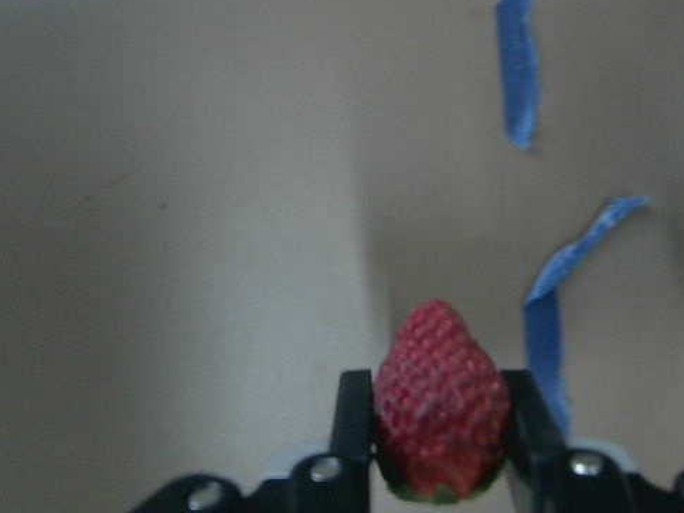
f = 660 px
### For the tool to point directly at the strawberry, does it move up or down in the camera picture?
To point right at the strawberry, the image-frame shift for the gripper is up.

